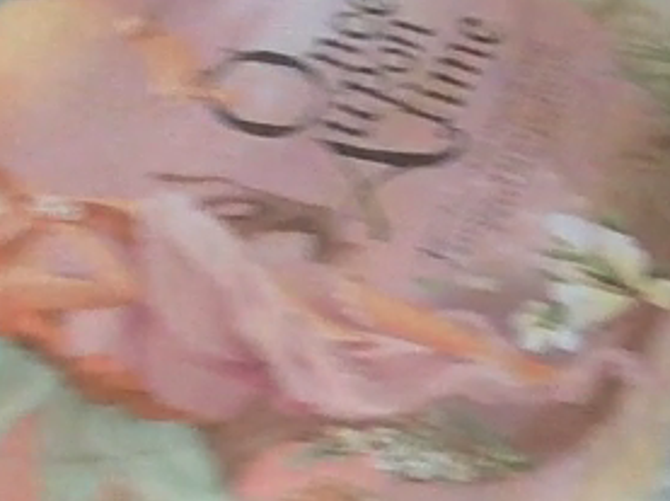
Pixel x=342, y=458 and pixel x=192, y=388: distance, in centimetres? 3.0
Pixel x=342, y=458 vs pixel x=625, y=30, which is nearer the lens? pixel x=342, y=458
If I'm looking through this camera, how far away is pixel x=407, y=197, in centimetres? 20.6
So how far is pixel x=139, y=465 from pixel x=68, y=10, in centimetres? 11.9
